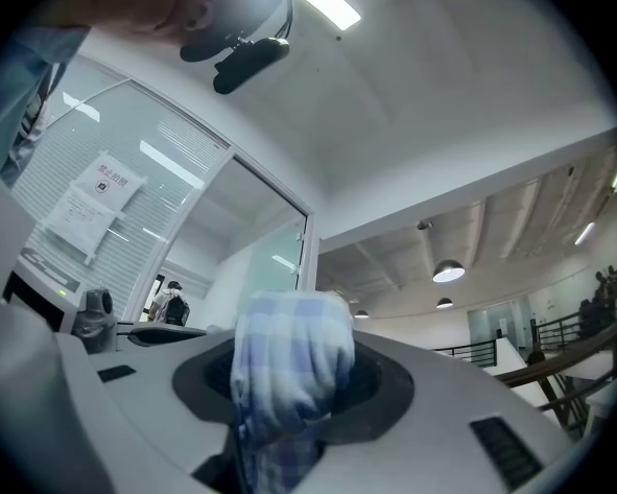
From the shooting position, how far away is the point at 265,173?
1.166 m

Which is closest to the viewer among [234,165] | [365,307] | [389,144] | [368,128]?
[234,165]

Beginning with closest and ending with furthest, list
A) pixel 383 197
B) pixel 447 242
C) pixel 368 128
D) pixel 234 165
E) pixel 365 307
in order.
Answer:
pixel 234 165
pixel 383 197
pixel 368 128
pixel 447 242
pixel 365 307

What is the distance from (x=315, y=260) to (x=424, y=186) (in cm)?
105.4

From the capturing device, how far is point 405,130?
1.389 metres

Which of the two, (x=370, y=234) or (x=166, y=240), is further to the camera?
(x=370, y=234)

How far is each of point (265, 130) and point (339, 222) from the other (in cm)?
119.4

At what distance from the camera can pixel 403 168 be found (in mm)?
1226

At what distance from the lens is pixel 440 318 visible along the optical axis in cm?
413.8

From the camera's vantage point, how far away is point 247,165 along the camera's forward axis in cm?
108.4

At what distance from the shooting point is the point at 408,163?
1.210 m

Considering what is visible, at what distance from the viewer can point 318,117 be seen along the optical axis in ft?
5.509

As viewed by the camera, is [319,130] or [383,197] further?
[319,130]

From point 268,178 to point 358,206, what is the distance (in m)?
0.822

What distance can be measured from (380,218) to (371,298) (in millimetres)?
5528

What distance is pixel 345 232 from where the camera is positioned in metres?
1.360

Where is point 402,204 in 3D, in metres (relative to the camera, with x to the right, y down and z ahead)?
(0.710, -0.321, 1.080)

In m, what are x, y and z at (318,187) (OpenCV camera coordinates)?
(0.124, -0.689, 1.763)

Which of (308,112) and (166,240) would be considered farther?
(308,112)

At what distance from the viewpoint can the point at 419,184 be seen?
104.9cm

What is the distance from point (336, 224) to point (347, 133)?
135.0 cm

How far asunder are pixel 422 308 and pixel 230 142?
6420 mm

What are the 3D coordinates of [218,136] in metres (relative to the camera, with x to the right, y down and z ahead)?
(-0.634, -0.796, 0.893)
